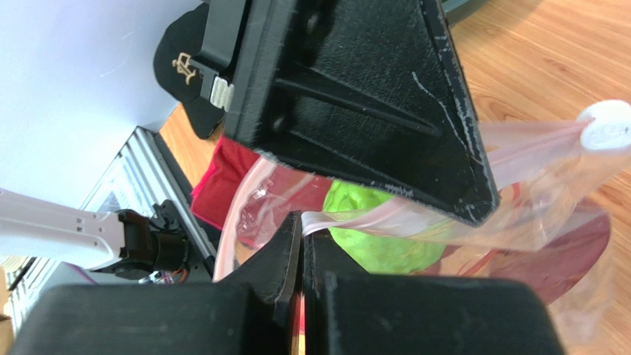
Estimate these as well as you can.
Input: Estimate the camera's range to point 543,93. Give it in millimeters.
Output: It's about 369mm away.
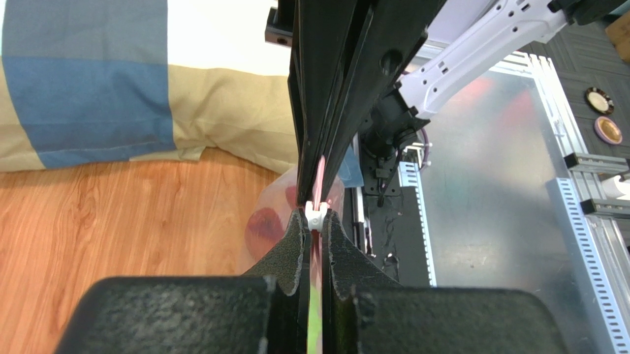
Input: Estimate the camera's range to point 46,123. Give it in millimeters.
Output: It's about 371mm away.
